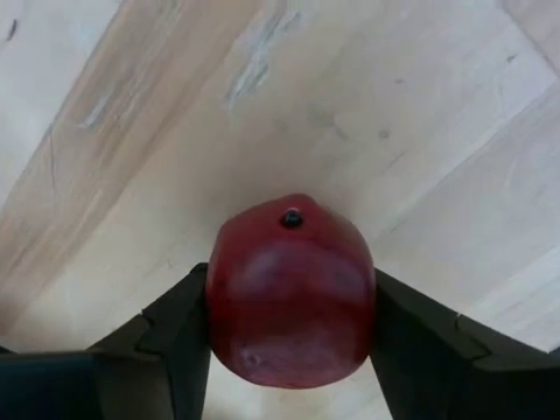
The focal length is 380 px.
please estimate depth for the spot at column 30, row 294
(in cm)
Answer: It's about 12cm away.
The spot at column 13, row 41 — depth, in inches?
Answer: Depth: 3in.
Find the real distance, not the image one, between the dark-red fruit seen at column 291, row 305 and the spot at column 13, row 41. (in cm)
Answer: Approximately 9cm.
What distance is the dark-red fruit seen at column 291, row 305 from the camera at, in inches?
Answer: The camera is 3in from the dark-red fruit seen at column 291, row 305.
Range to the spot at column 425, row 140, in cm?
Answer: About 10cm.
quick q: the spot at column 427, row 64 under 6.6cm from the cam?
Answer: no
